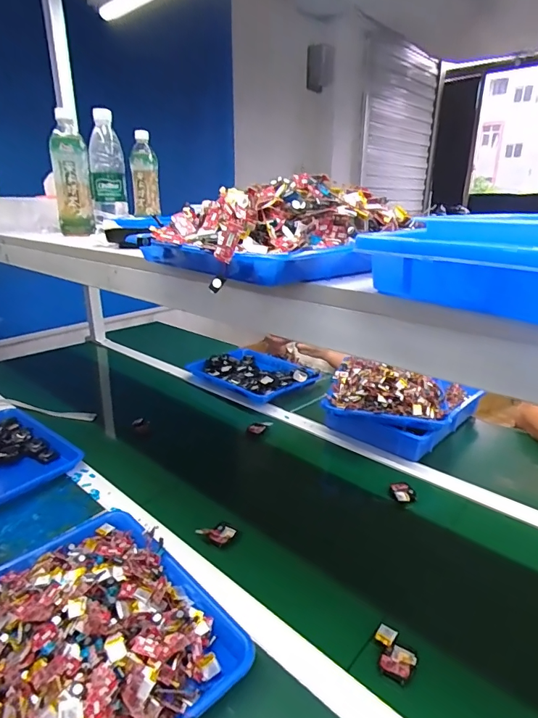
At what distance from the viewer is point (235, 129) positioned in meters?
2.242

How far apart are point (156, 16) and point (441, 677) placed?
1.847 meters

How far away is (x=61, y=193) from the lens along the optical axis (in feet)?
2.515

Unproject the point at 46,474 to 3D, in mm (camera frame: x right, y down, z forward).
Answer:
(-398, 206, 780)

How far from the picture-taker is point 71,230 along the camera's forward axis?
81.7 cm

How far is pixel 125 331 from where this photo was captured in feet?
5.224

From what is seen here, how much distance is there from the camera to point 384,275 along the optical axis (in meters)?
0.325

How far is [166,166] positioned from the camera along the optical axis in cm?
170.7

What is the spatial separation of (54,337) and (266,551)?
1844mm

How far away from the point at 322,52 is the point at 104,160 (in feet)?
7.226

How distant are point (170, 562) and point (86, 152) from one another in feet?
2.304

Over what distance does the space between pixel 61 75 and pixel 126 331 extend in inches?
30.89

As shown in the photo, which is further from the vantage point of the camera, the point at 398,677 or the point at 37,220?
the point at 37,220

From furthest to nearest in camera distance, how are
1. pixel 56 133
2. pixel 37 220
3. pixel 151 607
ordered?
pixel 37 220 → pixel 56 133 → pixel 151 607

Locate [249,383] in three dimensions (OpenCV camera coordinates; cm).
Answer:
(-4.9, 6.1, 110.7)

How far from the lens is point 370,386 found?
2.931 ft

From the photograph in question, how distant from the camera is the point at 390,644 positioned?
495mm

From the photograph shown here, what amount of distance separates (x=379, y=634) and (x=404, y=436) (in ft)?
1.234

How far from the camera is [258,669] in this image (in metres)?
0.457

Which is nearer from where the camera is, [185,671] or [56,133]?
[185,671]

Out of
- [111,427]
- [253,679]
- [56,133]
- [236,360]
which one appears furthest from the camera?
[111,427]

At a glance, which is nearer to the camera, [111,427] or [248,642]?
[248,642]

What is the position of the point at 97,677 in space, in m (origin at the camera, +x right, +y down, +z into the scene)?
(-0.166, 0.308, 0.424)
